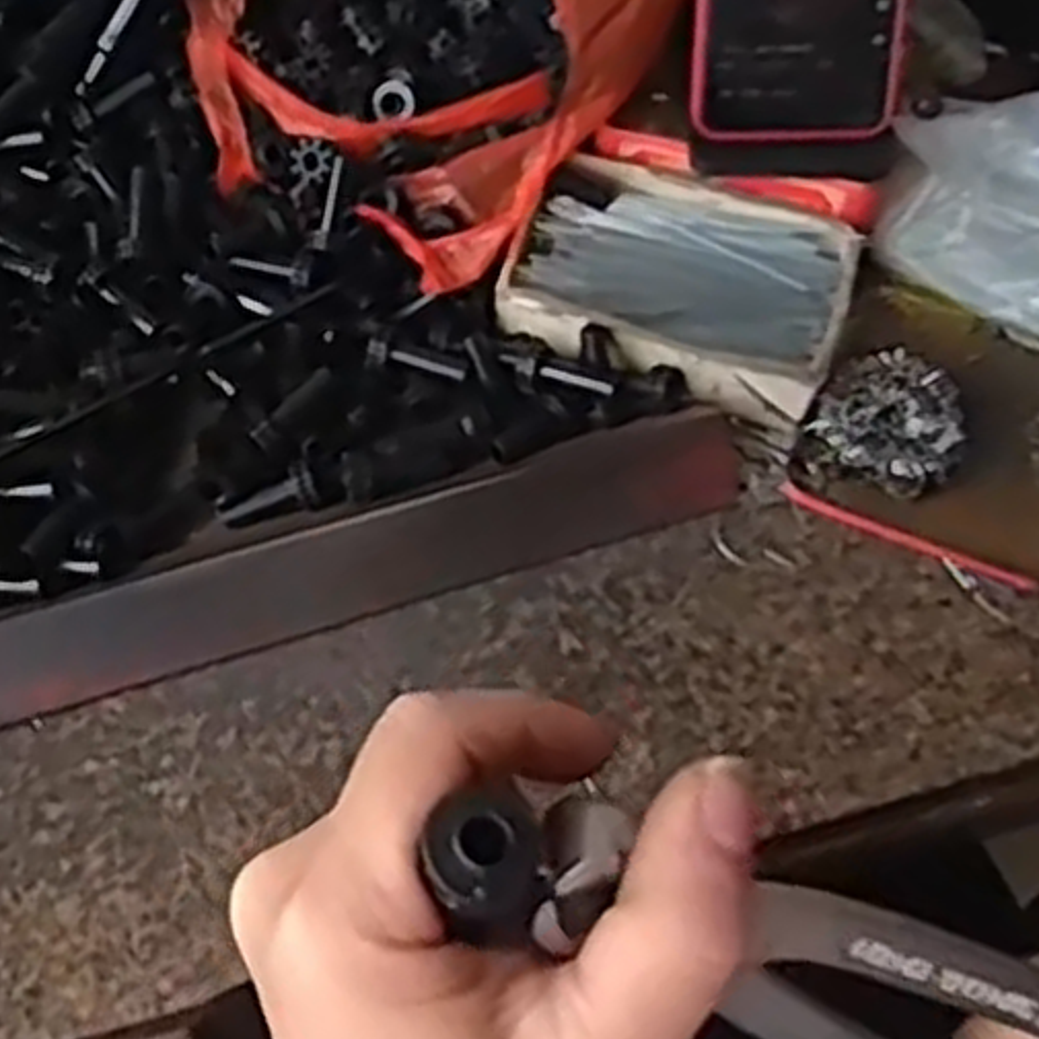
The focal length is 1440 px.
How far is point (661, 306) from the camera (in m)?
0.553
